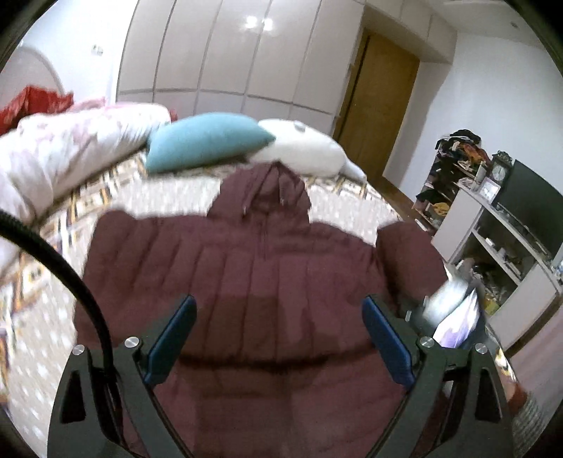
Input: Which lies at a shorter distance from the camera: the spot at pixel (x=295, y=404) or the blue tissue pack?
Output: I can't find the blue tissue pack in this picture.
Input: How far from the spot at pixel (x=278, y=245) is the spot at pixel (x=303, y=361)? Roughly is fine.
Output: The Euclidean distance from the spot at pixel (x=303, y=361) to the spot at pixel (x=278, y=245) measures 206 millimeters.
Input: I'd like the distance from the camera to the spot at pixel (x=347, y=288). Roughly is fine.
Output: Looking through the camera, the spot at pixel (x=347, y=288) is about 324 millimeters away.
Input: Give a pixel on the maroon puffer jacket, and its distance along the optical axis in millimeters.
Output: (x=274, y=281), 311 millimeters
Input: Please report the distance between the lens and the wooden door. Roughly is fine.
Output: The wooden door appears at a camera distance of 2286 millimeters.
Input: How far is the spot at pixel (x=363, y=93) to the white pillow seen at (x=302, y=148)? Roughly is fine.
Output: A string stretched from the spot at pixel (x=363, y=93) to the white pillow seen at (x=302, y=148) would measure 2297 millimeters.
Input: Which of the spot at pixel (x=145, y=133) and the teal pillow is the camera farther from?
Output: As for the spot at pixel (x=145, y=133) and the teal pillow, the farther away is the spot at pixel (x=145, y=133).
